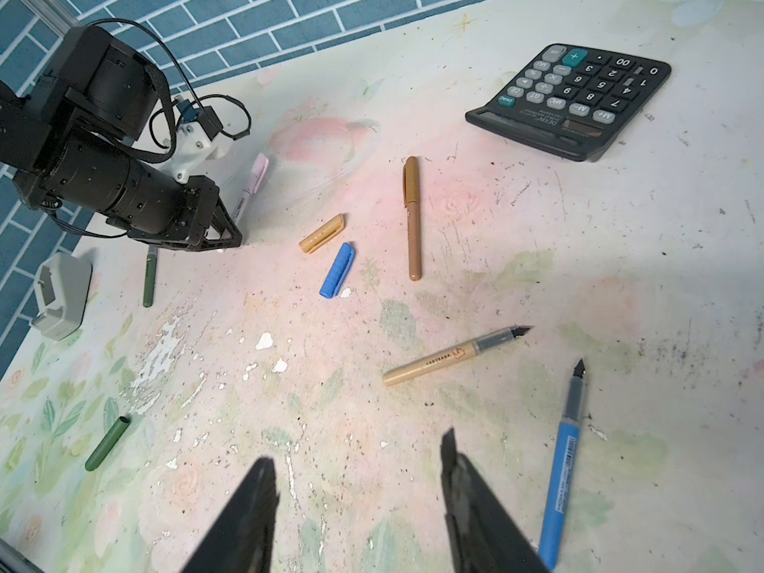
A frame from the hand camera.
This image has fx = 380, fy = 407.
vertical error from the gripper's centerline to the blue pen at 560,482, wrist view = 0.14 m down.
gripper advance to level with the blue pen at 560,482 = 0.09 m.
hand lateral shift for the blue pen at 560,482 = 0.13 m right.
